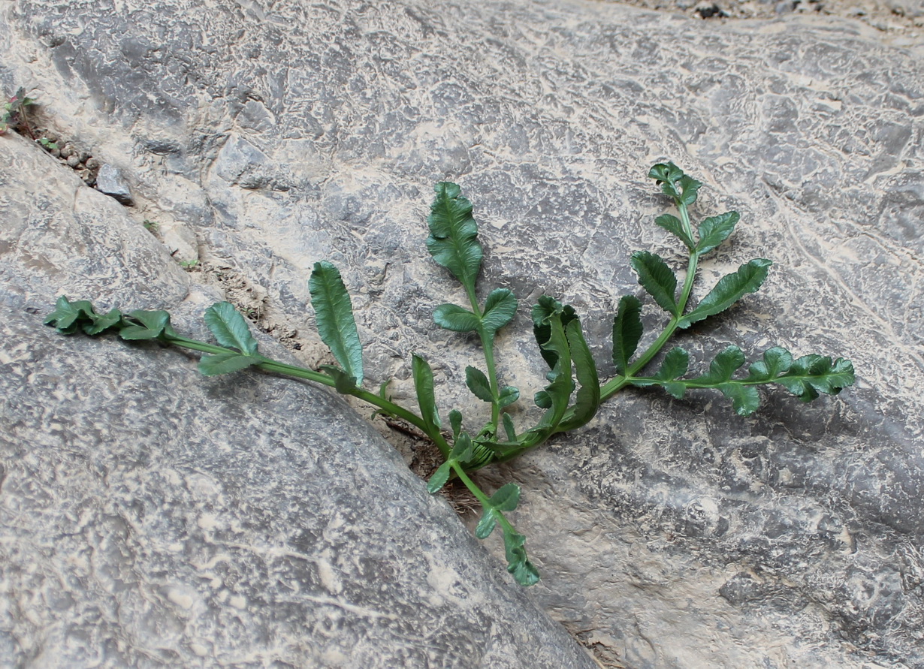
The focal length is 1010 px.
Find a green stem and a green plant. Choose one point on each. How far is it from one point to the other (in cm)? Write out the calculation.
Green stem: pixel (317, 379), depth ~ 36.2 cm
Green plant: pixel (489, 317), depth ~ 38.9 cm
Offset in the image plane ~ 6.6 cm
Depth offset = 38.9 - 36.2 = 2.7 cm
Total distance = sqrt(offset in the image plane**2 + depth offset**2) = sqrt(6.6**2 + 2.7**2) = 7.1 cm
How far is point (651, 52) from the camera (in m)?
0.476
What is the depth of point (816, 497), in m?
0.376
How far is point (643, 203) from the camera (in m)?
0.419
